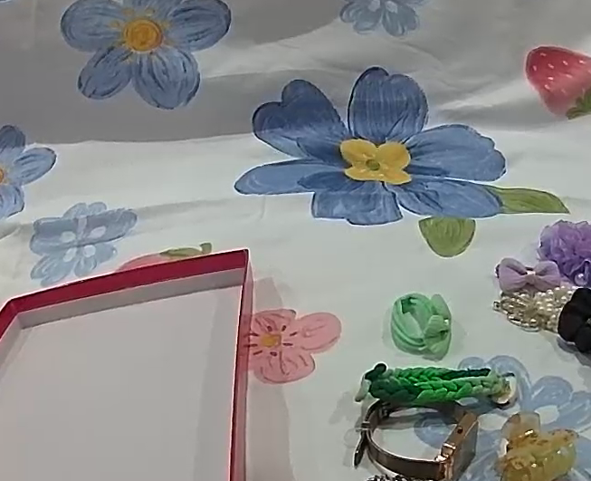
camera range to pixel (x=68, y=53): 0.564 m
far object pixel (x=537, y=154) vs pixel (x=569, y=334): pixel (x=537, y=154)
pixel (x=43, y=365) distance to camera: 0.369 m
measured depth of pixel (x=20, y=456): 0.289 m
